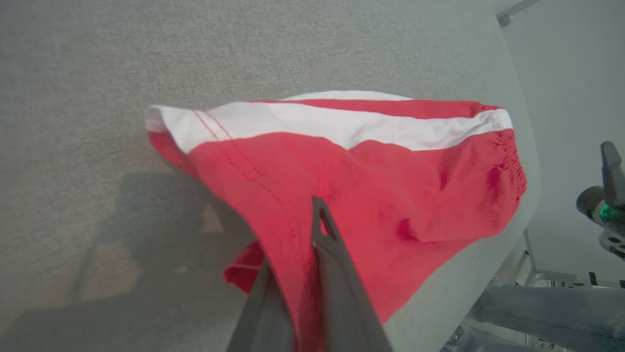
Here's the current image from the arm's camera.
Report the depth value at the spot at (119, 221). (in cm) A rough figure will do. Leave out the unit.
11
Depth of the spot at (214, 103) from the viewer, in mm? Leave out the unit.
149
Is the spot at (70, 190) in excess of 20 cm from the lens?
nope
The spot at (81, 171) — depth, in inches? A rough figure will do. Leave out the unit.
4
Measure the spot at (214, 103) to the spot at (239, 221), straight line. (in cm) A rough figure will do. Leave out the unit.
8
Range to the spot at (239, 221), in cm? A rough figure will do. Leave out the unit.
15
